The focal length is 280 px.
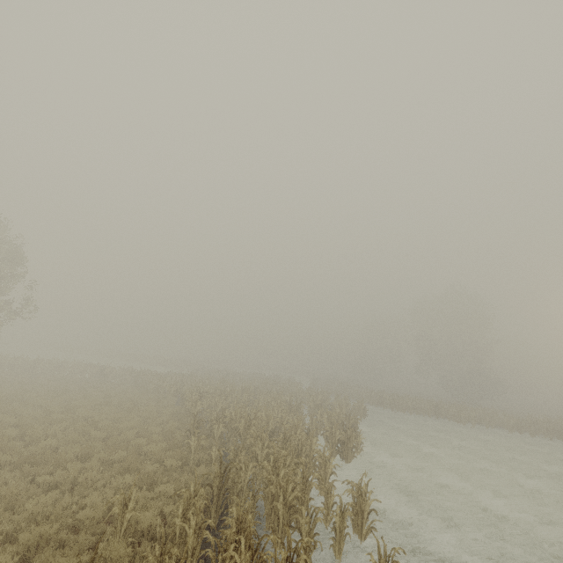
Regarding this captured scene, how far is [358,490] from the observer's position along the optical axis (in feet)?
28.7

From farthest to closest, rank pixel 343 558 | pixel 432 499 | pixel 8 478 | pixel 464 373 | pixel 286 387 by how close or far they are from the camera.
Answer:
pixel 464 373 → pixel 286 387 → pixel 432 499 → pixel 8 478 → pixel 343 558

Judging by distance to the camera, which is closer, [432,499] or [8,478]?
[8,478]

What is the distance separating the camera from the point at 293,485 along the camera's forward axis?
7.78 meters

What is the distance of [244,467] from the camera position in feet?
30.6

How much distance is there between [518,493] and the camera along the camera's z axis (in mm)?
13656

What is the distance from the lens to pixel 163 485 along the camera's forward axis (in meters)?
8.74

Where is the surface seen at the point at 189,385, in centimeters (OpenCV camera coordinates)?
(-802, 910, 2456)

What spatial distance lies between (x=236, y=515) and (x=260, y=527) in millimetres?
2434

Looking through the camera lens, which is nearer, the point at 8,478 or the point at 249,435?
the point at 8,478

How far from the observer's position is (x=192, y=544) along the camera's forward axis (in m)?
5.93

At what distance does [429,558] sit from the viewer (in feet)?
26.4

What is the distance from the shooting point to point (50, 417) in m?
14.7

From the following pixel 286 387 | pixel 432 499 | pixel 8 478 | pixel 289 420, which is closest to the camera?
pixel 8 478

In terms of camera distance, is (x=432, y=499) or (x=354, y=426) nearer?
(x=432, y=499)

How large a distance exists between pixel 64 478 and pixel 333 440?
11342 mm
